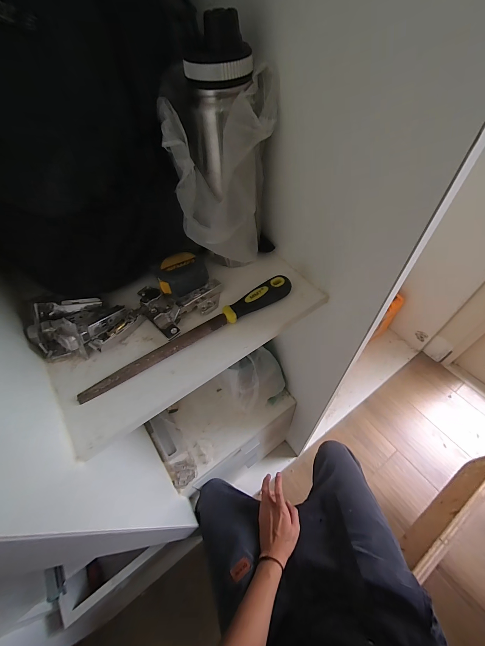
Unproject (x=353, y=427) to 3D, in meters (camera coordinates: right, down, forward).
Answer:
(0.471, 0.445, 1.161)

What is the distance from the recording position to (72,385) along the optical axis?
1.096 ft

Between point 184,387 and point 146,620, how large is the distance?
1022 millimetres

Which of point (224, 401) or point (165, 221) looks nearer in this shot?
point (165, 221)

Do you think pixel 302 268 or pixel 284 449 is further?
pixel 284 449

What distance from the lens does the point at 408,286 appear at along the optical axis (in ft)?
3.782

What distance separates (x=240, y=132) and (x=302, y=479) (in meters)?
1.118

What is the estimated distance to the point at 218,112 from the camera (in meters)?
0.290

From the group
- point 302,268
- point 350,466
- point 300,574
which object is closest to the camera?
point 302,268

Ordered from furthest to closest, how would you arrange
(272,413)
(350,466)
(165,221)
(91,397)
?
(272,413)
(350,466)
(165,221)
(91,397)

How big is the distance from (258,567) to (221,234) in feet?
1.970

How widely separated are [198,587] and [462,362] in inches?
54.43

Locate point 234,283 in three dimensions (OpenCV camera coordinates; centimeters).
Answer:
(-1.2, -6.2, 42.5)

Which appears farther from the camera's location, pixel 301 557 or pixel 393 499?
pixel 393 499

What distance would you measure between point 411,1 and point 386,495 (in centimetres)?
124.9

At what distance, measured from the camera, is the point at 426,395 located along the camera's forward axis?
1224 mm

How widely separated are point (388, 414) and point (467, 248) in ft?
2.354

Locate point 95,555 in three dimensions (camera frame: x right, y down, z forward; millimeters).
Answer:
(-322, 510, 599)

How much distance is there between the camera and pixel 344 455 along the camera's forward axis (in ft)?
2.212

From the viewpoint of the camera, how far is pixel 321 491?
637mm

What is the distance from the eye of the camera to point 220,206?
12.29 inches

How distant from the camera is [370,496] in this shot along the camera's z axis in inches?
23.71

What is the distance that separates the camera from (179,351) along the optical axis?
34.8 cm
